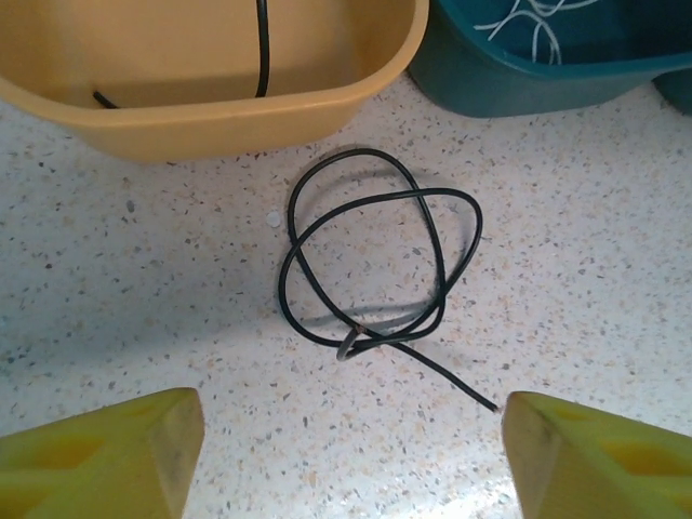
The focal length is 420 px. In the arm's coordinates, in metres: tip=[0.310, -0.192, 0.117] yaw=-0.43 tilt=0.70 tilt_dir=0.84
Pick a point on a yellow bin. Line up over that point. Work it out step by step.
Yellow bin: at (176, 62)
Spot straight below the gripper: (298, 376)
Offset right in the image ≈ -0.063 m
Offset up in the image ≈ 0.146 m
Image right, in the arm's axes = (cos(yaw), sin(yaw)) = (cos(-0.43), sin(-0.43)) = (0.909, -0.417)
Image up, in the arm's axes = (-sin(yaw), cos(yaw)) = (0.417, 0.909)
Move = offset right × image right + offset up × image up = -0.063 × (0.909, -0.417) + 0.146 × (0.417, 0.909) = (0.004, 0.159) m
Target = tip + move = (0.310, -0.192) + (0.004, 0.159) = (0.314, -0.033) m
Distance to move = √(0.004² + 0.159²) = 0.159 m
Already lined up (within 0.02 m)? 0.159 ≥ 0.02, so no
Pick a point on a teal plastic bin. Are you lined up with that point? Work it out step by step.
Teal plastic bin: at (619, 43)
Spot straight below the gripper: (298, 376)
Offset right in the image ≈ 0.184 m
Offset up in the image ≈ 0.189 m
Image right, in the arm's axes = (cos(yaw), sin(yaw)) = (cos(-0.43), sin(-0.43)) = (0.909, -0.417)
Image up, in the arm's axes = (-sin(yaw), cos(yaw)) = (0.417, 0.909)
Move = offset right × image right + offset up × image up = 0.184 × (0.909, -0.417) + 0.189 × (0.417, 0.909) = (0.246, 0.095) m
Target = tip + move = (0.310, -0.192) + (0.246, 0.095) = (0.556, -0.097) m
Distance to move = √(0.246² + 0.095²) = 0.264 m
Lined up (within 0.02 m)? 0.264 ≥ 0.02, so no
